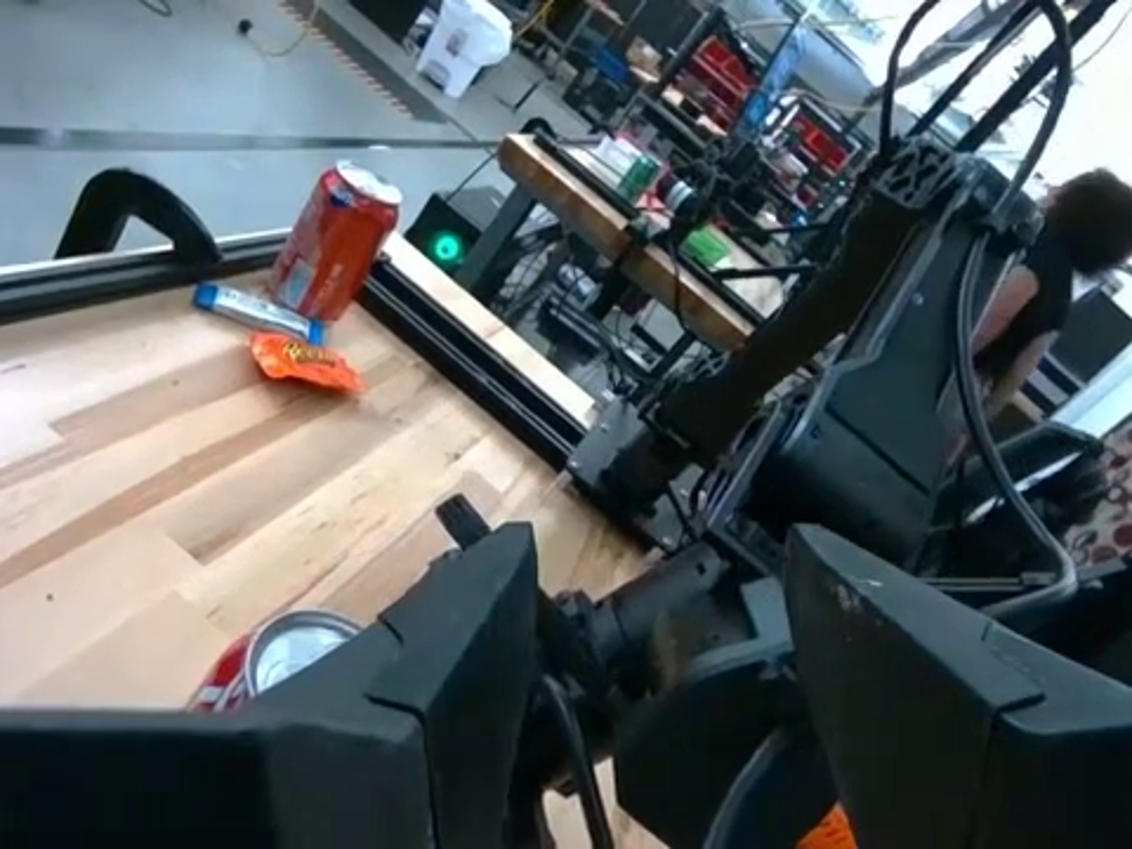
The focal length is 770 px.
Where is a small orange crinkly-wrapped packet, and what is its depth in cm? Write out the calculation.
Pixel: (288, 357)
Endpoints: (253, 352), (355, 371)
Span in pixels = sqrt((355 - 253)^2 + (371 - 352)^2) = 104 px
Physical span: about 7.7 cm
Depth = focal length * physical span / span in pixels = 770 * 7.7 / 104 = 57.0 cm
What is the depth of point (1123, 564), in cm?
61.2
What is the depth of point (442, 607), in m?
0.076
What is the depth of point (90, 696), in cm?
32.0
